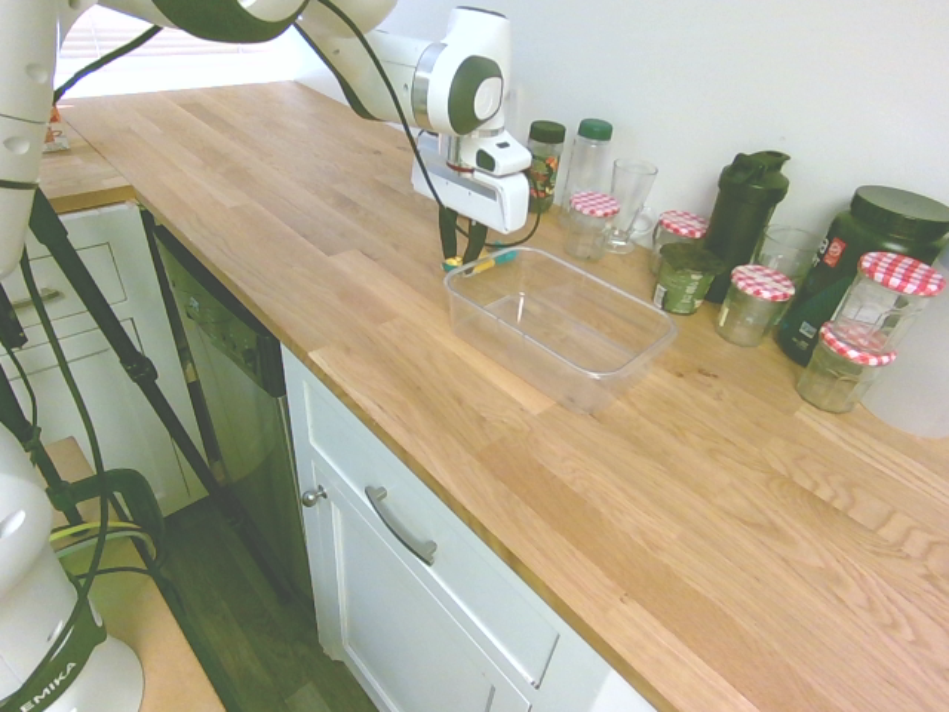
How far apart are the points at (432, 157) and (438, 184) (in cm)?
3.7
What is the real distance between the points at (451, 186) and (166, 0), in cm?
55.1
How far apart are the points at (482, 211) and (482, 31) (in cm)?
21.7
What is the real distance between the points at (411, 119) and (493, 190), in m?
0.150
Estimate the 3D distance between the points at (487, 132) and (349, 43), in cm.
20.4
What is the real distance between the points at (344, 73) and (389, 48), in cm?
5.8
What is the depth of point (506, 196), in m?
0.745
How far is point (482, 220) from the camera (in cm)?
79.9
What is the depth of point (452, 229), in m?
0.874
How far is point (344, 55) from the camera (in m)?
0.604
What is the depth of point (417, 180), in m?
0.862
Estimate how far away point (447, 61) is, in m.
0.621
